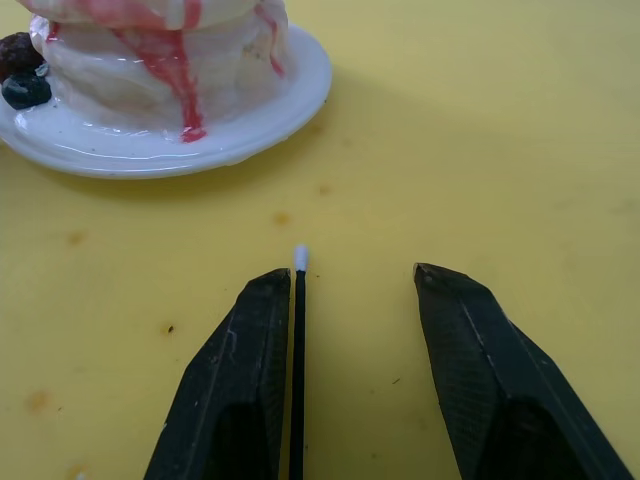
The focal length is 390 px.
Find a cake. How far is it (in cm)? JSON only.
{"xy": [172, 67], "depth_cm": 10.9}
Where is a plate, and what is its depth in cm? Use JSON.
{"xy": [50, 134], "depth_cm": 12.1}
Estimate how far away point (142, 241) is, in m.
0.112
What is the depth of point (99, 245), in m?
0.111
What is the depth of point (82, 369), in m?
0.089
